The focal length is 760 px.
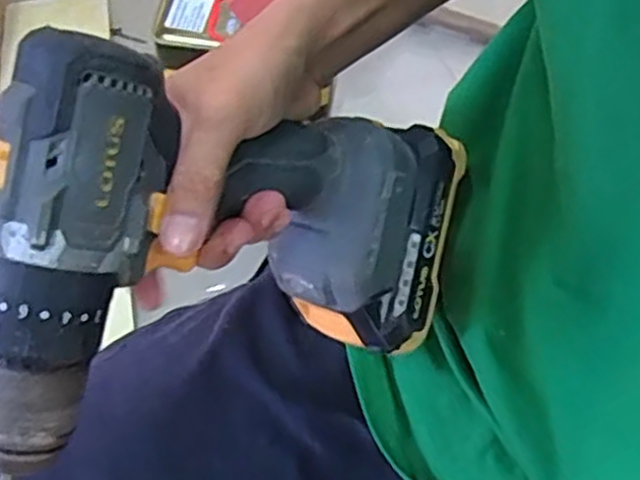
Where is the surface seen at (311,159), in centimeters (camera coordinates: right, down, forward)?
(-0.4, -3.6, 33.9)

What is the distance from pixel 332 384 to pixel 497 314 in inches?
5.03

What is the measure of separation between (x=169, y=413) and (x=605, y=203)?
0.299m

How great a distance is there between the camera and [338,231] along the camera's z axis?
1.170 feet

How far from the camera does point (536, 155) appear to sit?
1.205 ft

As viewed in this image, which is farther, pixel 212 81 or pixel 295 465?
pixel 295 465

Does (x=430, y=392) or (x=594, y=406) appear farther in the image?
(x=430, y=392)

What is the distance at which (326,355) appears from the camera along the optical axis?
1.539 feet

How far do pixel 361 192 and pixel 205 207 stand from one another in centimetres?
9.5

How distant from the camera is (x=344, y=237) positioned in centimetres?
35.6

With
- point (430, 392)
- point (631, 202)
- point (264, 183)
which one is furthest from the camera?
point (430, 392)

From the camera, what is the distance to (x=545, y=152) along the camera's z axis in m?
0.365

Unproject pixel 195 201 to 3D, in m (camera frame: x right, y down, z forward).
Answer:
(-0.047, -0.014, 0.279)

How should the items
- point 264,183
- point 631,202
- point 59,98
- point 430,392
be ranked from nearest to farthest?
point 59,98 → point 631,202 → point 264,183 → point 430,392

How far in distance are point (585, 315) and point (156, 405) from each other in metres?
0.268

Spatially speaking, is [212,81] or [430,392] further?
[430,392]

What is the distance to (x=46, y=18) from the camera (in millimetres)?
992

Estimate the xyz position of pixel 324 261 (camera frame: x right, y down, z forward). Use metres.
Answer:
(0.002, 0.010, 0.360)

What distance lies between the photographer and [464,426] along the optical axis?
1.393 feet

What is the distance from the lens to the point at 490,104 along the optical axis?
16.90 inches

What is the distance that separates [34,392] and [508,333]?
225 millimetres

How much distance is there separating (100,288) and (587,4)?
198 millimetres

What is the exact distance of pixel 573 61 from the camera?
0.278 meters
